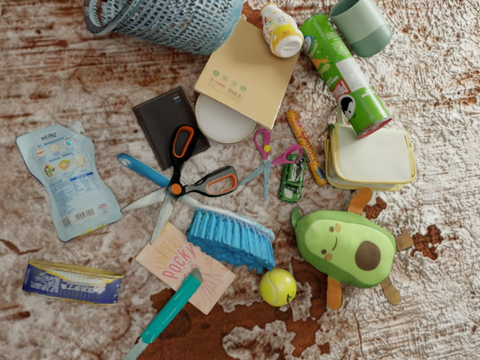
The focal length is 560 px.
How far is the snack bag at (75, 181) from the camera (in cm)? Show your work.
Edge pixels: (48, 126), (91, 231)
True size across the view ~ 18.8 cm
Size in the image = sqrt((91 - 48)**2 + (231 - 126)**2) = 113 px
Distance from the camera = focal length * true size / size in the image = 560 * 18.8 / 113 = 93.2 cm
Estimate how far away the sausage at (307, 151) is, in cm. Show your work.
Edge pixels: (289, 110), (323, 185)
True size across the view ~ 15.5 cm
Size in the image = sqrt((323 - 289)**2 + (185 - 110)**2) = 82 px
Distance from the camera = focal length * true size / size in the image = 560 * 15.5 / 82 = 105.9 cm
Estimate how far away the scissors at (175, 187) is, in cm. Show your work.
Edge pixels: (151, 244), (231, 166)
True size across the view ~ 18.5 cm
Size in the image = sqrt((231 - 151)**2 + (244 - 166)**2) = 112 px
Distance from the camera = focal length * true size / size in the image = 560 * 18.5 / 112 = 92.5 cm
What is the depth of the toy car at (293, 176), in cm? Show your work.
Edge pixels: (297, 157), (289, 202)
True size across the view ~ 8.4 cm
Size in the image = sqrt((297 - 289)**2 + (202 - 157)**2) = 46 px
Distance from the camera = focal length * true size / size in the image = 560 * 8.4 / 46 = 102.3 cm
